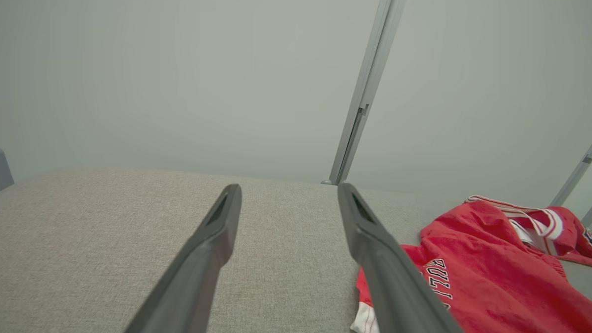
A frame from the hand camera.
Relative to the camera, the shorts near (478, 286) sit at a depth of 246 mm.
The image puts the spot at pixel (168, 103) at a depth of 644 mm.
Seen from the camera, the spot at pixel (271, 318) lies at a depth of 207 mm.
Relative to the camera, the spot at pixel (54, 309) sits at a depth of 180 mm.
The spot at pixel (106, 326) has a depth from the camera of 177 mm.
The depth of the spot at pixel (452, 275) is 253 mm.
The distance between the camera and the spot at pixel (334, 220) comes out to 362 mm.
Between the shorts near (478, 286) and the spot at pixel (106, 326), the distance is 349 mm.
